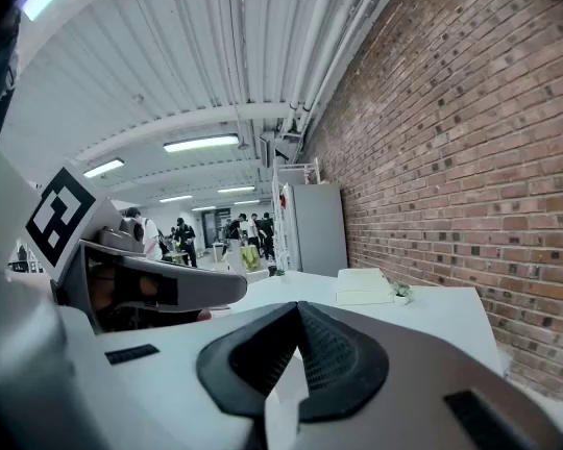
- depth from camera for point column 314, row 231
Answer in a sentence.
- From the look of it, point column 314, row 231 is 1.52 m from the camera.
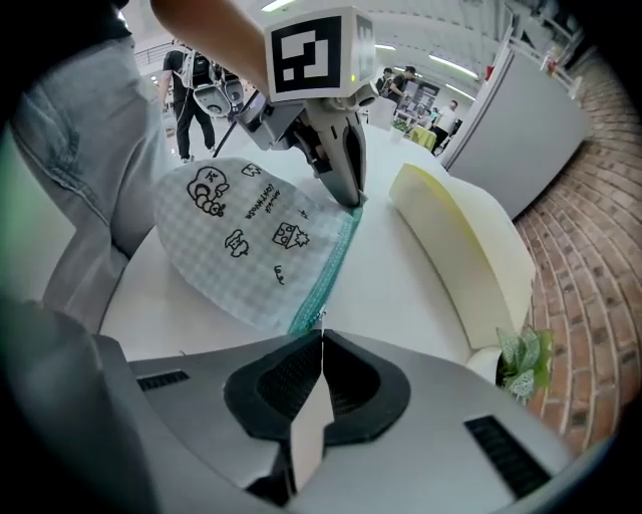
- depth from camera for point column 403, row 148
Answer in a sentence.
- From the look of it, point column 403, row 148 is 0.44 m from the camera.
